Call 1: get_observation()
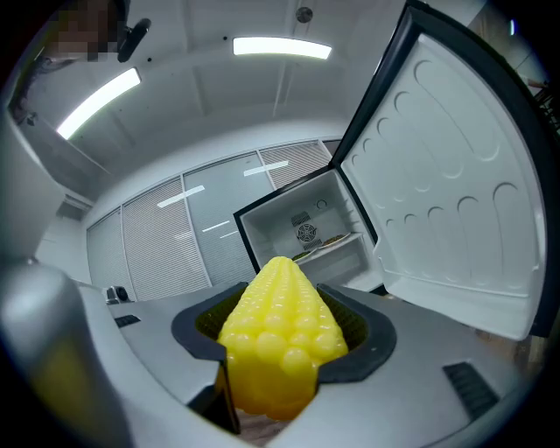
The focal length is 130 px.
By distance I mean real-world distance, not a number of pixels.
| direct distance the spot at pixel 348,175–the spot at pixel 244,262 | 4.4 ft |
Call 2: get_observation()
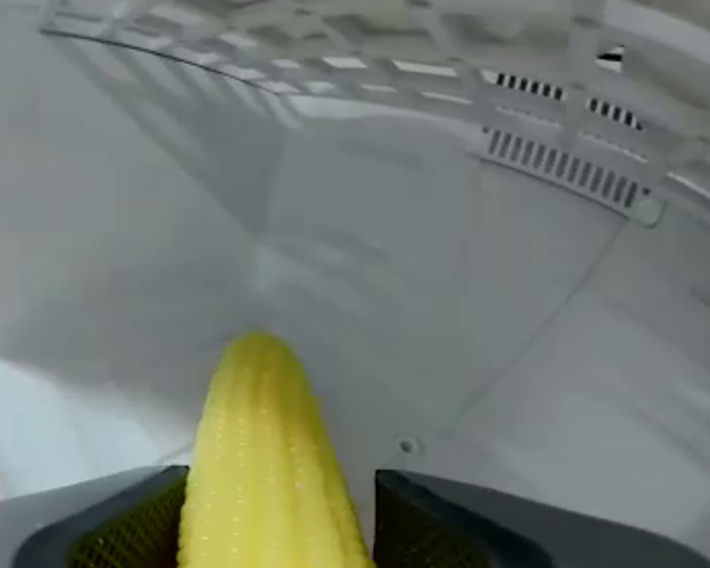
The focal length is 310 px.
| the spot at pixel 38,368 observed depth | 0.3 ft |
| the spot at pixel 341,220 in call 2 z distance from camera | 0.7 ft |
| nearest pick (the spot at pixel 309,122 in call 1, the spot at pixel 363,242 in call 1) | The spot at pixel 363,242 in call 1 |
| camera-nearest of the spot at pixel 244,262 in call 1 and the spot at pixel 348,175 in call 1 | The spot at pixel 348,175 in call 1 |
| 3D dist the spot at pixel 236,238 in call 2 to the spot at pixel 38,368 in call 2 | 0.5 ft |
